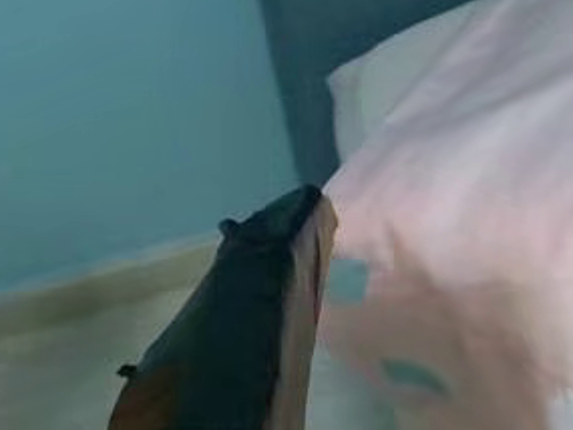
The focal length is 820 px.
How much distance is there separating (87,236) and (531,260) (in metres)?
0.64

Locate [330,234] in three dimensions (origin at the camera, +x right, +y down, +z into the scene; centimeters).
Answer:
(0.6, 0.2, 11.0)

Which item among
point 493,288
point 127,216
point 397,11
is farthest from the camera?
point 127,216

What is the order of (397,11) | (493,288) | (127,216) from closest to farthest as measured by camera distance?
(493,288) → (397,11) → (127,216)

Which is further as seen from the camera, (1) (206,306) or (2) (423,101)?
(2) (423,101)

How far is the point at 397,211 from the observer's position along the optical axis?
310 millimetres

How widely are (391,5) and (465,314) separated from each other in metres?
0.34

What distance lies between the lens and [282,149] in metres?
0.81

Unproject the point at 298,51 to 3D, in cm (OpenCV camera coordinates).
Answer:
(0.9, -12.3, 60.0)

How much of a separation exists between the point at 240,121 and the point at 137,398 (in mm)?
709

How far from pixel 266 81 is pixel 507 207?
47.9 centimetres

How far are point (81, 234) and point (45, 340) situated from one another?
14.2cm

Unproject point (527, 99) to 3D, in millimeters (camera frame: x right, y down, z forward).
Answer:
(94, -45, 305)

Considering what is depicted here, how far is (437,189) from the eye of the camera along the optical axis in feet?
1.00

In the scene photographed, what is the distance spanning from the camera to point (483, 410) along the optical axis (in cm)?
32.5

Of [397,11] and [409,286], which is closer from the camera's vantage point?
[409,286]

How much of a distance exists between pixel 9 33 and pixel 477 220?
480mm

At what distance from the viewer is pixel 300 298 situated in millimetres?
88

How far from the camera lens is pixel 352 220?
1.059 ft

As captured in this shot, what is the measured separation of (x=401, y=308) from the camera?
318 millimetres

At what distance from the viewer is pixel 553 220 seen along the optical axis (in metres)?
0.28

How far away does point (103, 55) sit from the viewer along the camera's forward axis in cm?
68.4

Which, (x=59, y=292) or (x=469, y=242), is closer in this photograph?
(x=469, y=242)
